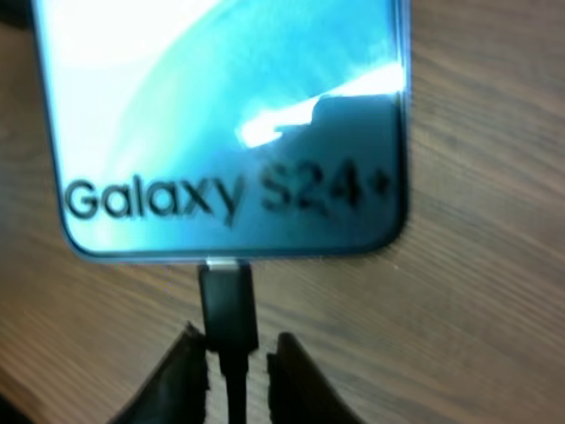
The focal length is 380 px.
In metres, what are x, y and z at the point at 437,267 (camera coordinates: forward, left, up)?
(0.222, -0.086, -0.031)

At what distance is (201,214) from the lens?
3.01 inches

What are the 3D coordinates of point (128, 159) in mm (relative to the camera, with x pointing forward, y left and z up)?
(76, 32, 11)

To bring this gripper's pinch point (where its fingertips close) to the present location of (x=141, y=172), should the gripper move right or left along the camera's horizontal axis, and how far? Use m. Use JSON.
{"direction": "left", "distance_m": 0.020}

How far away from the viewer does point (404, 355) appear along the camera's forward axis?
8.93 inches

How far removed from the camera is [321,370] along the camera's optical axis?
23.8 centimetres

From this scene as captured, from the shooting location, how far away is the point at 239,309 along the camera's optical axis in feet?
0.27

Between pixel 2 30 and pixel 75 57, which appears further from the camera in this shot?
pixel 2 30

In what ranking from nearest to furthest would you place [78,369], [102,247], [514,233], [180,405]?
[180,405]
[102,247]
[514,233]
[78,369]

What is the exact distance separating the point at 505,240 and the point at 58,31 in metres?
0.22

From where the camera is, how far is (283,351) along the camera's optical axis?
80 mm

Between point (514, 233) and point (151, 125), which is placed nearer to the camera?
point (151, 125)

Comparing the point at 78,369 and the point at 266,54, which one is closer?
the point at 266,54

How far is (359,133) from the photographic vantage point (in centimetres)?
7.2

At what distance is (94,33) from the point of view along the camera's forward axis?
0.07 meters

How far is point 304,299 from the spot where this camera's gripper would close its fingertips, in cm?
14.7

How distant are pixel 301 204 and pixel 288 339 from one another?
0.108 feet

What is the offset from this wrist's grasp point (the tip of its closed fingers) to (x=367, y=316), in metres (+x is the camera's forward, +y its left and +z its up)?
(0.136, -0.059, -0.027)

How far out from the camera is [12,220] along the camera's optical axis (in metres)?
0.29

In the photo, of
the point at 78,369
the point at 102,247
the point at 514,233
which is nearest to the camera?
the point at 102,247

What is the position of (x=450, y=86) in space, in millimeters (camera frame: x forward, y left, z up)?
(217, -91, 69)

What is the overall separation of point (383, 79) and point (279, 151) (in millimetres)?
22

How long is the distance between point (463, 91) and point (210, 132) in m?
0.19

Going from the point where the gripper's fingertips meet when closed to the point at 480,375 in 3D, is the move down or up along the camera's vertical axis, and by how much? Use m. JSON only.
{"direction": "down", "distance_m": 0.055}

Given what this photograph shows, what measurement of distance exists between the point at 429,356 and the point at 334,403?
0.18 metres

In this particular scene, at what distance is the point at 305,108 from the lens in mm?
72
